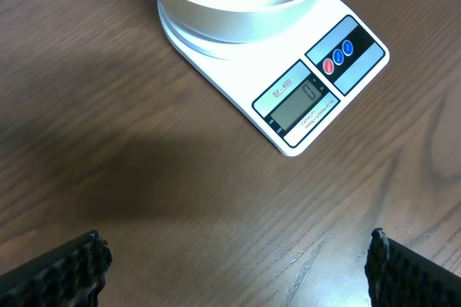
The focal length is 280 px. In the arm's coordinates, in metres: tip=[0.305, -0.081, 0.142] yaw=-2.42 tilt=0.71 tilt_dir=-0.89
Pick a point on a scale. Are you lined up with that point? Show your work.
Scale: at (288, 55)
Going straight down, the gripper lands at: (232, 236)
Gap right in the image ≈ 0.048 m
Gap up in the image ≈ 0.162 m
Image right, in the arm's axes = (cos(yaw), sin(yaw)) = (cos(-2.42), sin(-2.42)) = (-0.751, -0.661)
Image up, in the arm's axes = (-sin(yaw), cos(yaw)) = (0.661, -0.751)
Move = gap right × image right + gap up × image up = 0.048 × (-0.751, -0.661) + 0.162 × (0.661, -0.751) = (0.071, -0.153) m
Goal = tip + move = (0.305, -0.081) + (0.071, -0.153) = (0.376, -0.234) m
Distance to move = √(0.071² + (-0.153)²) = 0.169 m
Lined up (within 0.02 m)? 0.169 ≥ 0.02, so no
